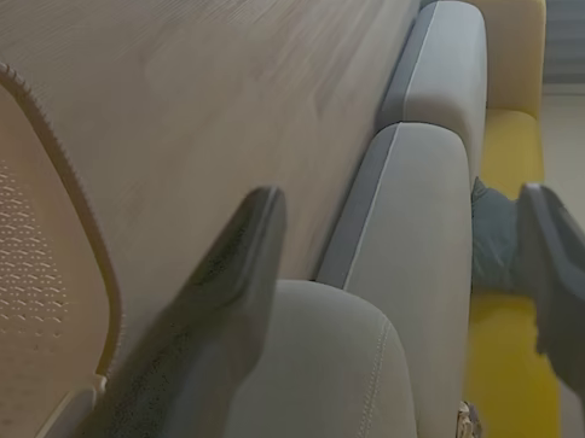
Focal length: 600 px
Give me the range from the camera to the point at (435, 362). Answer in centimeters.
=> 121.0
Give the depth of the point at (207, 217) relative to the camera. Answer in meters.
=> 1.005
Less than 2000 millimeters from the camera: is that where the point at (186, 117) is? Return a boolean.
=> true
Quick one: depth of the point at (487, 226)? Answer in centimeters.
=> 199.6
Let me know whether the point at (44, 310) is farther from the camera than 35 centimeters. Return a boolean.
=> true
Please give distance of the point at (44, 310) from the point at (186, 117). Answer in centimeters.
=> 42.5
